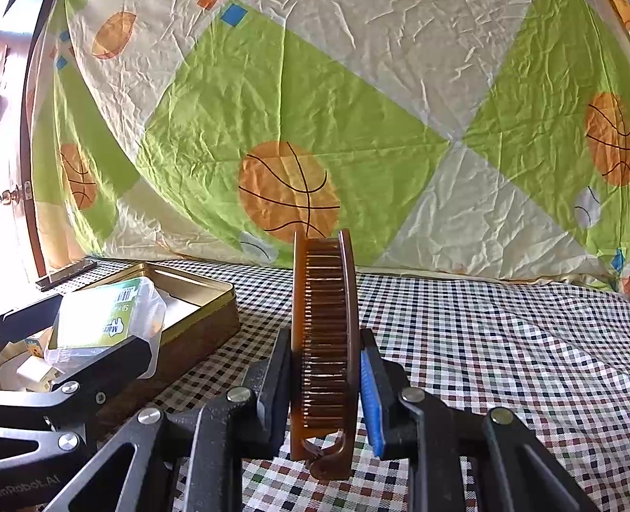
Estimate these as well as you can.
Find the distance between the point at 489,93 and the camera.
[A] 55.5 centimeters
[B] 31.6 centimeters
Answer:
[B]
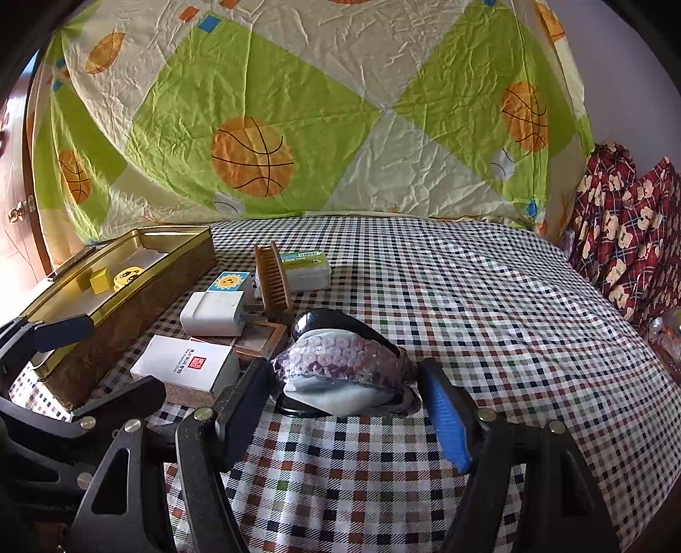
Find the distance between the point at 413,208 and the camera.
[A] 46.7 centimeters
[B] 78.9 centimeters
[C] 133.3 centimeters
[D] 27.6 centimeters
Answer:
[A]
